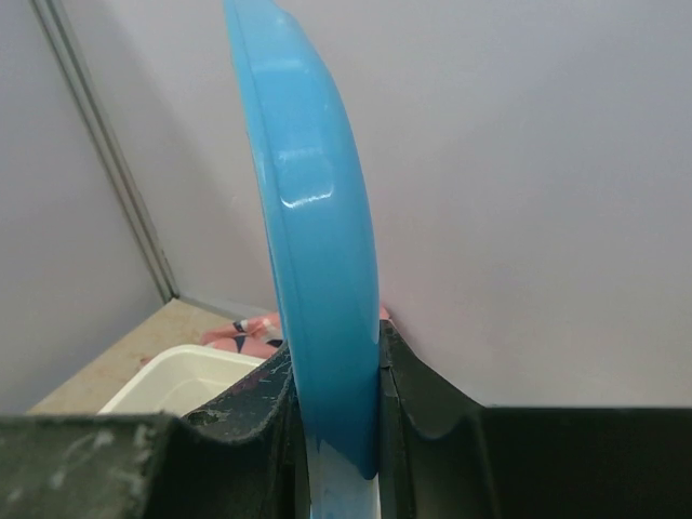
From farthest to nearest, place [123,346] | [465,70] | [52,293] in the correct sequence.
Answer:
[123,346]
[52,293]
[465,70]

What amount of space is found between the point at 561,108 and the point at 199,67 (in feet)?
1.572

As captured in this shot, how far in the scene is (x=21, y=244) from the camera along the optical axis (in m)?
0.766

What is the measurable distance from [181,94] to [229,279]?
0.345m

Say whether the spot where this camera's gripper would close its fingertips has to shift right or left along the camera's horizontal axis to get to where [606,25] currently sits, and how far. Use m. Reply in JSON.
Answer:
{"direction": "right", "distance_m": 0.222}

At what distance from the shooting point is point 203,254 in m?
0.898

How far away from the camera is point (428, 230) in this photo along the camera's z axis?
0.600m

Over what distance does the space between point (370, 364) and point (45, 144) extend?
2.799 feet

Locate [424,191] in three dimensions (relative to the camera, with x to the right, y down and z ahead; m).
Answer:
(0.097, -0.083, 0.572)

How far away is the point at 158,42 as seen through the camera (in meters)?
0.669

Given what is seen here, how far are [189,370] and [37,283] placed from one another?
388 mm

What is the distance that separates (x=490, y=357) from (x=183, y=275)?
0.633 metres

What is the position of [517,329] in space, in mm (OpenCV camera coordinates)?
(227, 92, 608)

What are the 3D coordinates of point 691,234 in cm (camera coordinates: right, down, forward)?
(33.5, -2.5, 43.7)

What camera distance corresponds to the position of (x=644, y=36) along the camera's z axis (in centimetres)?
37.9

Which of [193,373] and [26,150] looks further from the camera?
[26,150]

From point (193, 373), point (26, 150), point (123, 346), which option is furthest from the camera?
point (123, 346)

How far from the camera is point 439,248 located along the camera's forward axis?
60.5 cm

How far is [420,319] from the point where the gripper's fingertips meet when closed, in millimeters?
557

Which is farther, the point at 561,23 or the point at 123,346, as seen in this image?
the point at 123,346

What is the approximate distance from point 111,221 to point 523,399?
2.566 feet

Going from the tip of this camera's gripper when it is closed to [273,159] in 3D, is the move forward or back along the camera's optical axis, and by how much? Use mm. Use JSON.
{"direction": "back", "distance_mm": 64}

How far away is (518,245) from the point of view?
21.36 inches

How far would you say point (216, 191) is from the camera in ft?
2.559

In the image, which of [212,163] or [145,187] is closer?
[212,163]

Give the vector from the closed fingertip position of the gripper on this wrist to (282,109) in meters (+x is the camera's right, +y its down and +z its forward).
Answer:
(-0.013, -0.049, -0.061)

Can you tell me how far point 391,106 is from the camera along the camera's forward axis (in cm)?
53.5
